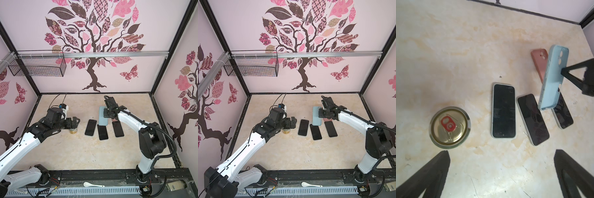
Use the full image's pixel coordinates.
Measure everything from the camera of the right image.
The blue case seen at (552, 80) sits 0.242 meters from the gripper's fingertips.
The along-axis distance from the fingertips to the can seen at (449, 127) works out to 0.073 meters.
Compared with the jaws, the can seen at (449, 127) is off to the left.
